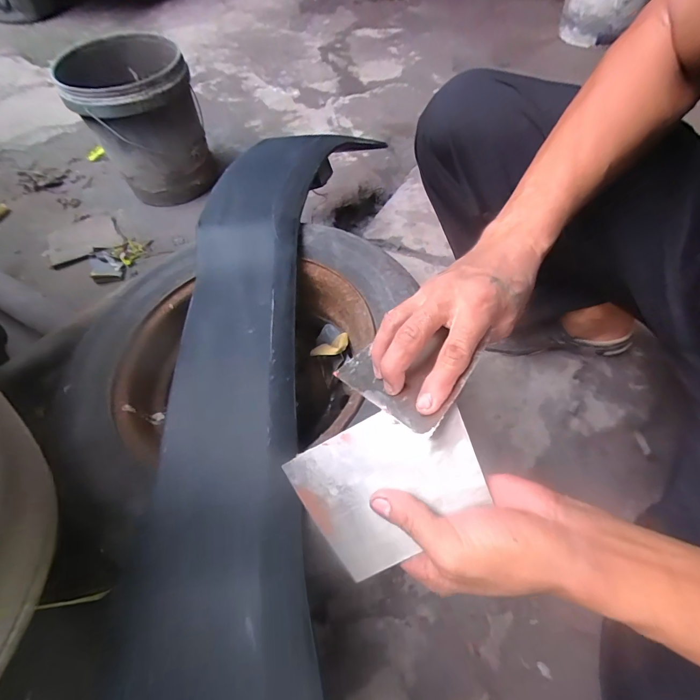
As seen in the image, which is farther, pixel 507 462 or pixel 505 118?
pixel 507 462

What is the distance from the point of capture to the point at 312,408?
0.645 m

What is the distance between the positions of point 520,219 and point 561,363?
16.49 inches

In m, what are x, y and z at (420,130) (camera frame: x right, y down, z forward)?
(0.082, -0.253, 0.423)

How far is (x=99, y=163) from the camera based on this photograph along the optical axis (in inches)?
45.43

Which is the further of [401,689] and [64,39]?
[64,39]

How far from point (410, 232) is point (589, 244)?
45.9 cm

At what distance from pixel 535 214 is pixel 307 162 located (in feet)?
1.852

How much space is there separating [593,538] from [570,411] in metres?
0.418

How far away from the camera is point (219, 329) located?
1.701ft

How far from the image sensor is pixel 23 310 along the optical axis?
759 mm

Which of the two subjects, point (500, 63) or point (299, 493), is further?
point (500, 63)

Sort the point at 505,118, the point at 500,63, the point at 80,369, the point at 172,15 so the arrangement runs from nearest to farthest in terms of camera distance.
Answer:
1. the point at 505,118
2. the point at 80,369
3. the point at 500,63
4. the point at 172,15

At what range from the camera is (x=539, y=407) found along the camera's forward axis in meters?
0.611

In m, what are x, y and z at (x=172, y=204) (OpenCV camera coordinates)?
(-0.513, -0.420, 1.057)

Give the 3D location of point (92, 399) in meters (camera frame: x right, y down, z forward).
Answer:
(-0.377, 0.072, 0.534)

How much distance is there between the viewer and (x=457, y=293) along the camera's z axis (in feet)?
0.898

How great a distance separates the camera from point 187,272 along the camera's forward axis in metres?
0.655

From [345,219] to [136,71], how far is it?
0.694m

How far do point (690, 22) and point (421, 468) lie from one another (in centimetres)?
38.0

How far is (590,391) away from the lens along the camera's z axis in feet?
1.968

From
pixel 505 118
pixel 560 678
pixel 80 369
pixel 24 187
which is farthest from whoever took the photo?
pixel 24 187

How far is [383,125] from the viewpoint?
1181 mm
